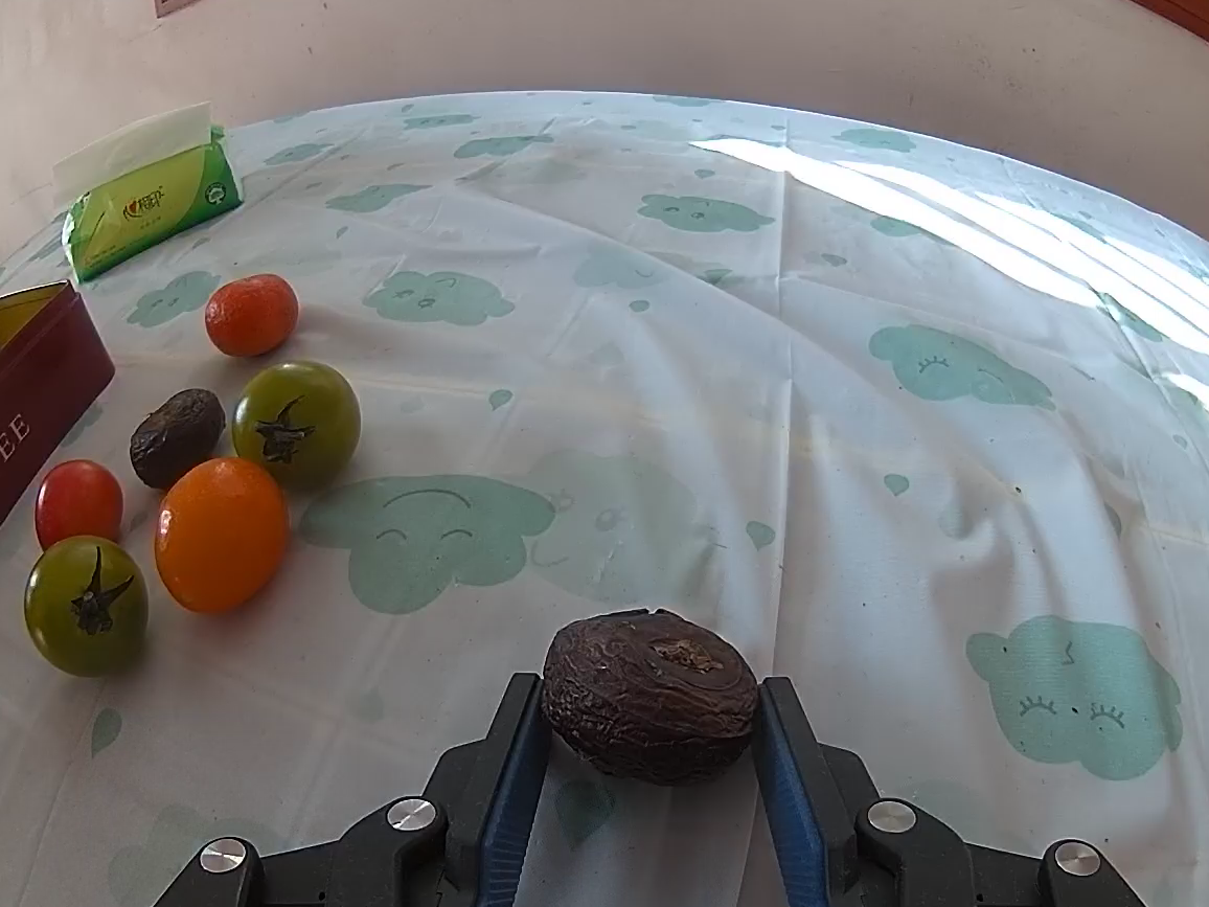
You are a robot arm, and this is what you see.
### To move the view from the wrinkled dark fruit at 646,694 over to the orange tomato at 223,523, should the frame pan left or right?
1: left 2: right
1

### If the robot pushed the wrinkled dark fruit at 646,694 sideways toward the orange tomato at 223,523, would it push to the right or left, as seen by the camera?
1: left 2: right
1

